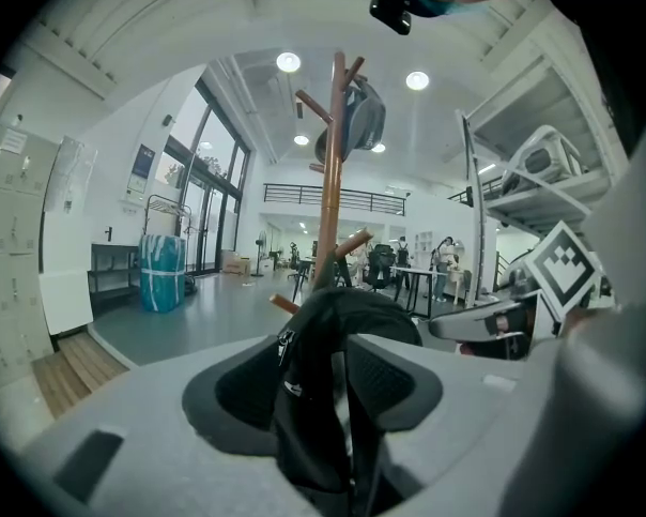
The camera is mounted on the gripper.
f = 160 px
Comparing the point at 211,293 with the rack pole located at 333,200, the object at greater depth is the point at 211,293.
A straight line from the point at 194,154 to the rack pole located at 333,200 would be 396cm long.
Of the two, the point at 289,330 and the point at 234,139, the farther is the point at 234,139.
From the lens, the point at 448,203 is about 412cm away.
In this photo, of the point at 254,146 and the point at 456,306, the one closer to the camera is the point at 456,306.
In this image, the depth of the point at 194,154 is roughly 241cm.
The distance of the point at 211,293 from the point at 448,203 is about 637cm.
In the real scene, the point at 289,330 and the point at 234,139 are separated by 589cm, point to point.
